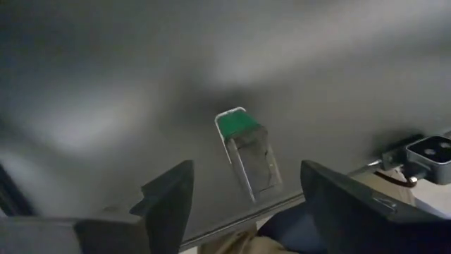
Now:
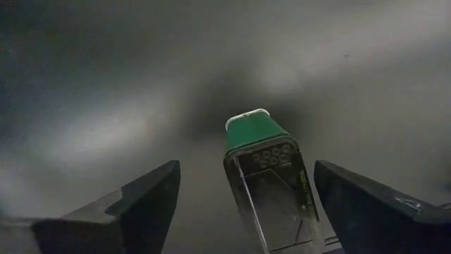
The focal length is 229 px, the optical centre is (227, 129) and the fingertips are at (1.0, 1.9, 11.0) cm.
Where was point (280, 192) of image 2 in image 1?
[258, 157]
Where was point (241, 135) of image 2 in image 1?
[230, 125]
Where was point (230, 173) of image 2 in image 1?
[229, 148]
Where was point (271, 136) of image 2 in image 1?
[251, 126]
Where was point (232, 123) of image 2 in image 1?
[221, 118]
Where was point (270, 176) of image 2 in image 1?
[252, 148]
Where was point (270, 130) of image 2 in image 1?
[249, 122]
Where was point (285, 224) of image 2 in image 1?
[261, 176]
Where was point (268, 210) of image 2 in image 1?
[251, 168]
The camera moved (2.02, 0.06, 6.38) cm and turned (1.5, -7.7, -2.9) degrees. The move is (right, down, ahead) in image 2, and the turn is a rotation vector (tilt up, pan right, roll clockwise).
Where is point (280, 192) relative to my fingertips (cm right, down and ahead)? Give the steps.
In image 1: (258, 157)
Lens distortion: small
Corrected for the turn = (258, 157) rotated by (-1.5, 7.7, 2.9) degrees = (289, 166)
Shift in y = 166 − 192 = -26 px
Pixels from centre = 166 − 129 = 37 px
Depth = (focal length × move down − pixels from centre × move ahead) ÷ shift = (229 × 0.06 − 37 × 6.38) ÷ (-26) = (13.74 − 236.06) ÷ (-26) = -222.32 ÷ (-26) = 8.6 cm
Right of the camera = (x − centre x) × depth ÷ focal length = (280 − 227) × 8.6 ÷ 229 = 2.0 cm
Down from the camera = (y − centre y) × depth ÷ focal length = (192 − 129) × 8.6 ÷ 229 = 2.4 cm
Offset = (right, down, depth) − fingertips = (2.0, 2.4, 8.6) − (1.0, 1.9, 11.0) = (1.0, 0.5, -2.4) cm
Between the fingers? yes
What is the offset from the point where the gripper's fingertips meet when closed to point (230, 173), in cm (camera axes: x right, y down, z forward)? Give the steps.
In image 1: (229, 148)
Lens distortion: small
Corrected for the turn = (229, 148) rotated by (-1.5, 7.7, 2.9) degrees = (259, 155)
Shift in x = 259 − 230 = 29 px
Pixels from centre = 259 − 227 = 32 px
Depth = (focal length × move right − pixels from centre × move ahead) ÷ shift = (229 × 2.02 − 32 × 6.38) ÷ 29 = (462.58 − 204.16) ÷ 29 = 258.42 ÷ 29 = 8.9 cm
Right of the camera = (x − centre x) × depth ÷ focal length = (230 − 227) × 8.9 ÷ 229 = 0.1 cm
Down from the camera = (y − centre y) × depth ÷ focal length = (173 − 129) × 8.9 ÷ 229 = 1.7 cm
Offset = (right, down, depth) − fingertips = (0.1, 1.7, 8.9) − (1.0, 1.9, 11.0) = (-0.9, -0.2, -2.1) cm
Between the fingers? yes
